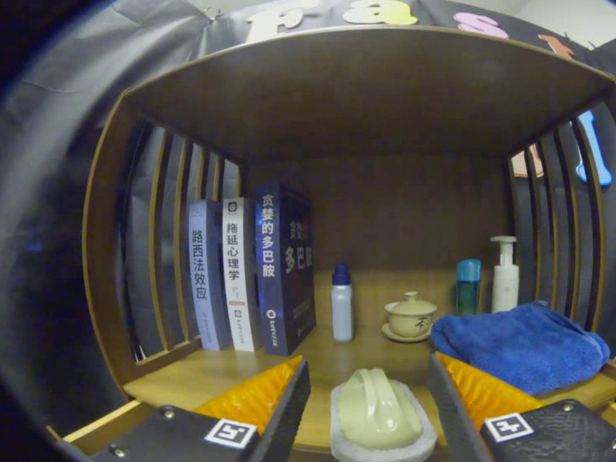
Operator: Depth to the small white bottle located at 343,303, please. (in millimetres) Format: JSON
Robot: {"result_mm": 387}
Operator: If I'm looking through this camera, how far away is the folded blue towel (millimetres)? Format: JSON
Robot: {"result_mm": 181}
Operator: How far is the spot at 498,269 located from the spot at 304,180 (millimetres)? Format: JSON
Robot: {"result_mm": 399}
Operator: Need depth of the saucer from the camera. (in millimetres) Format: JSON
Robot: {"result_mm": 357}
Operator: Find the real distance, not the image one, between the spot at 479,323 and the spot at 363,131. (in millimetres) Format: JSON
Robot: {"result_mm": 353}
